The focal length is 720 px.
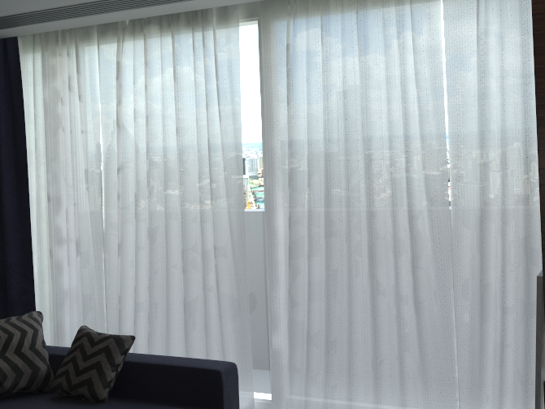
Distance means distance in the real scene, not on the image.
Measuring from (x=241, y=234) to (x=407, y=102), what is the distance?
1.34m

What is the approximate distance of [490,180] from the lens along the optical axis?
3736 mm

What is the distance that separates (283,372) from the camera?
438cm

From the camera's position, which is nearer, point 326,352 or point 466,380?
point 466,380

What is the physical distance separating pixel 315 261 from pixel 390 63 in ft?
4.04

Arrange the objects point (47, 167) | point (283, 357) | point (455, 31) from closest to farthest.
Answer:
point (455, 31)
point (283, 357)
point (47, 167)

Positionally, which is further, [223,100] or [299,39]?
[223,100]

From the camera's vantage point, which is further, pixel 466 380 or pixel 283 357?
pixel 283 357

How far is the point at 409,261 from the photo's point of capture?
3.99 metres

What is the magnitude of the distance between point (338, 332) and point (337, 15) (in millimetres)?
1844

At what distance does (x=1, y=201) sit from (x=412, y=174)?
10.2 ft

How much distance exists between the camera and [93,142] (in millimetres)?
5020

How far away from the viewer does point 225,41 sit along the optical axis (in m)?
4.48

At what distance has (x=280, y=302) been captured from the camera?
437 centimetres

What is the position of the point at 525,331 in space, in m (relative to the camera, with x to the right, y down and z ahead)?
(1.30, 0.65, 3.68)

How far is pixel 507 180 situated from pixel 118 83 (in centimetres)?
261

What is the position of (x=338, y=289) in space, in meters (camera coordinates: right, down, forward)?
(0.39, 0.49, 4.18)

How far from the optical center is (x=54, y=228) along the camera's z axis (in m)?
5.16

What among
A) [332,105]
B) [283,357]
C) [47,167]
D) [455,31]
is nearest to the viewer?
[455,31]

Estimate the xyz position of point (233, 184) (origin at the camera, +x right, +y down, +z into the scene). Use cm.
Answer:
(-24, -12, 452)

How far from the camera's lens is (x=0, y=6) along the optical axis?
421 cm

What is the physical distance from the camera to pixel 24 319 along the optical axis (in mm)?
4375

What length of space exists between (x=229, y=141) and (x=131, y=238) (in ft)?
3.30
